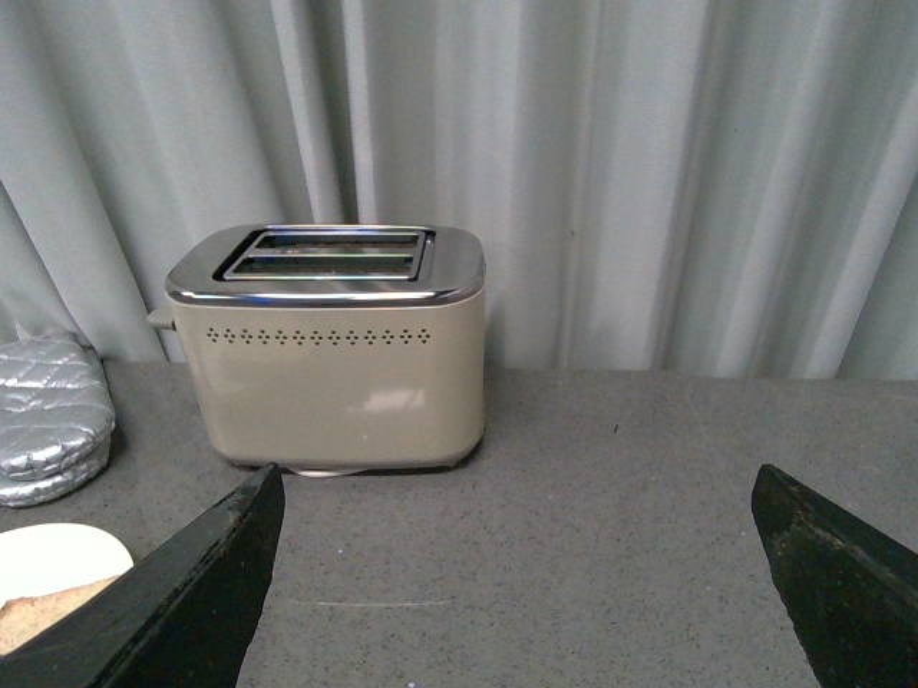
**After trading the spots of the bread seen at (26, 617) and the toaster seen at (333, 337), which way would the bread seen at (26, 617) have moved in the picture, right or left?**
right

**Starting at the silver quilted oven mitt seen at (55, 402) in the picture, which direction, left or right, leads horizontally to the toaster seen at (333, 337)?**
right

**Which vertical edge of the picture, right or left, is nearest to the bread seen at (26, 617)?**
left

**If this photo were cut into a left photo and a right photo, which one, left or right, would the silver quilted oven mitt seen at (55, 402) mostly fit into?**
left

